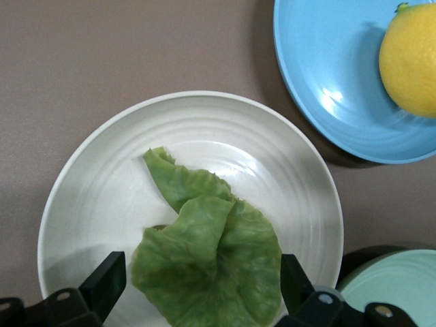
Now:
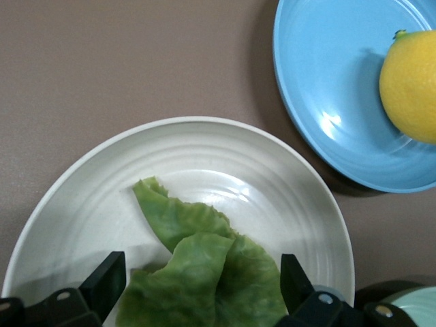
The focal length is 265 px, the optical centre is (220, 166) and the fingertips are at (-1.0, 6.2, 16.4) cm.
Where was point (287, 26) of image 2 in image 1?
[288, 1]
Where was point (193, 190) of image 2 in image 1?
[198, 159]
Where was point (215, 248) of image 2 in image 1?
[217, 209]
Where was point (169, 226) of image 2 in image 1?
[176, 190]
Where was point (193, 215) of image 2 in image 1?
[197, 181]
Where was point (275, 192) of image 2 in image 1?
[274, 163]
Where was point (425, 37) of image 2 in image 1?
[425, 10]
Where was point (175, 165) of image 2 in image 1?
[181, 136]
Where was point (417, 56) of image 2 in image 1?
[415, 30]
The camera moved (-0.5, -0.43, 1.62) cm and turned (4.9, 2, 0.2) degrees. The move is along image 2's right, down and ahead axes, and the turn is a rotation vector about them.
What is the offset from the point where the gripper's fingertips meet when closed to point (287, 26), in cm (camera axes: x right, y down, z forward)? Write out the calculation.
Same point in image 1: (288, 1)
Lens distortion: small
Corrected for the turn = (288, 1) rotated by (-4.9, -2, -0.2) degrees = (275, 32)
Parallax in x = 275 - 287 = -12 px
Pixels from centre = 275 - 220 = 55 px
Depth = (focal length · move right - pixels from centre · move ahead) / parallax = (265 · (-0.5) - 55 · 1.62) / (-12) = (-132.5 - 89.1) / (-12) = -221.6 / (-12) = 18.5 cm
Right of the camera = (x - centre x) · depth / focal length = (287 - 220) · 18.5 / 265 = 4.7 cm
Down from the camera = (y - centre y) · depth / focal length = (26 - 166) · 18.5 / 265 = -9.8 cm
From the fingertips = (right, down, depth) - fingertips = (4.7, -9.8, 18.5) - (-1.0, 6.2, 16.4) = (5.7, -16.0, 2.1) cm
If I closed now, would that point be between the fingertips? no
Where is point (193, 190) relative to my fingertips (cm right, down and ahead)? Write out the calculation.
Same point in image 1: (198, 159)
Lens distortion: small
Corrected for the turn = (198, 159) rotated by (-4.9, -2, -0.2) degrees = (189, 182)
Parallax in y = 182 - 190 = -8 px, too small to triangulate
Depth ≈ 16.4 cm
Right of the camera = (x - centre x) · depth / focal length = (193 - 220) · 16.4 / 265 = -1.7 cm
Down from the camera = (y - centre y) · depth / focal length = (190 - 166) · 16.4 / 265 = 1.5 cm
From the fingertips = (right, down, depth) - fingertips = (-1.7, 1.5, 16.4) - (-1.0, 6.2, 16.4) = (-0.7, -4.7, 0.0) cm
If I closed now, would that point be between the fingertips? no
